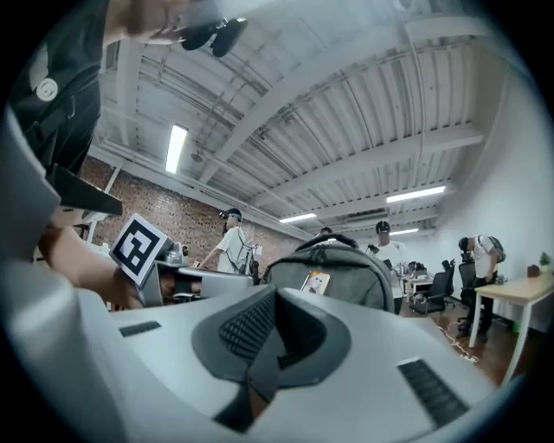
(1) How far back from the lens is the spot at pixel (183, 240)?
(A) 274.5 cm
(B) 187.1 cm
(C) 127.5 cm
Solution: A
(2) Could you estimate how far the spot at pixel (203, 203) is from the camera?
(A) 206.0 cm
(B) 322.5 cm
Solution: B
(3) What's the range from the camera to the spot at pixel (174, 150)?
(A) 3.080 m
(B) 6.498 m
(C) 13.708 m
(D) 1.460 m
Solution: D
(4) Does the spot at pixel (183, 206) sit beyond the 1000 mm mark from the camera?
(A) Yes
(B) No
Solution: A
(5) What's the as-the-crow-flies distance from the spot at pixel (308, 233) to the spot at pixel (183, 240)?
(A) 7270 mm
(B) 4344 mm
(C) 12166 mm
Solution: B
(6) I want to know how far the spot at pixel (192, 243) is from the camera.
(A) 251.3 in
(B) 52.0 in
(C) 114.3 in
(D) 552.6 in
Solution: C
